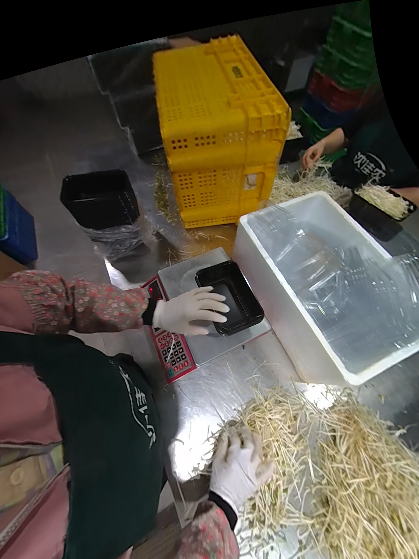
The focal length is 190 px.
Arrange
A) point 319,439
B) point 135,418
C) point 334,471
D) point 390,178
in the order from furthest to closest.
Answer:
point 390,178 → point 319,439 → point 334,471 → point 135,418

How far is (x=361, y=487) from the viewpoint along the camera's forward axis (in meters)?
0.411

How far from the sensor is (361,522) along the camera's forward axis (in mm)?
391

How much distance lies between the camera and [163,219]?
82.6 cm

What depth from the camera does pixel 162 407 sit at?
51.7 cm

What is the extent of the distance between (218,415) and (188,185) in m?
0.667

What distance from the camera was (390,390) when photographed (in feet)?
1.803

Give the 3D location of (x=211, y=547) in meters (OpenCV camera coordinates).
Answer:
(0.003, 0.437, 0.316)

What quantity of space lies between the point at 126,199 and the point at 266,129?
42.2 cm

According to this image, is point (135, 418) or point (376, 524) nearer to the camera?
point (135, 418)

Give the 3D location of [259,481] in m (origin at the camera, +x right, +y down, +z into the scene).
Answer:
(0.102, 0.413, 0.395)

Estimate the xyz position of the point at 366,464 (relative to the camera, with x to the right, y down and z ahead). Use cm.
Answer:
(34.8, 40.9, 42.9)

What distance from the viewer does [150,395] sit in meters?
0.474

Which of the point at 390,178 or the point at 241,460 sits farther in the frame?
the point at 390,178

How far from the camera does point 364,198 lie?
2.184 feet

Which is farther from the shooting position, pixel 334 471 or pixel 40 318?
pixel 334 471

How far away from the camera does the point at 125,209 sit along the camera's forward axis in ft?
1.951

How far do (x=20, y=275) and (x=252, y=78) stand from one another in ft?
2.525

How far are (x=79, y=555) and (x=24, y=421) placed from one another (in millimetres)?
121

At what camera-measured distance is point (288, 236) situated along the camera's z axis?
0.507 m

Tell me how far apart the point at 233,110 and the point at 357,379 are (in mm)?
670

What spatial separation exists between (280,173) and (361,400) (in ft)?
3.212

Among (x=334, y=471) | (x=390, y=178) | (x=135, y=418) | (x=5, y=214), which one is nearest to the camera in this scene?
(x=135, y=418)
